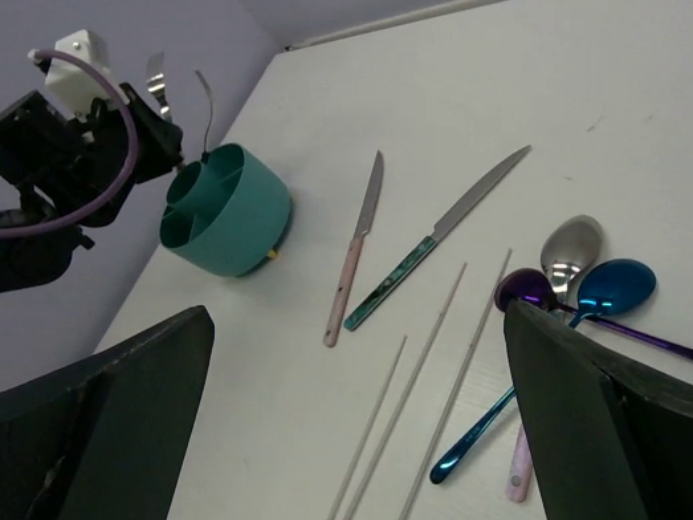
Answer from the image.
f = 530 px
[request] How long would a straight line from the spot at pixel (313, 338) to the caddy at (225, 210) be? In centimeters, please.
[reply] 17.0 centimetres
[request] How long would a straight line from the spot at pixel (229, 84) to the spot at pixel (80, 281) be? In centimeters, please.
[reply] 40.2 centimetres
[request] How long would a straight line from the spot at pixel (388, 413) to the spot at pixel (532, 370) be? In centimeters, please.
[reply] 30.5 centimetres
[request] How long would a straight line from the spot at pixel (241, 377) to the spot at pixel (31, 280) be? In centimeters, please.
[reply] 21.3 centimetres
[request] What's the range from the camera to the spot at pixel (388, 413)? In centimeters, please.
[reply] 41.3 centimetres
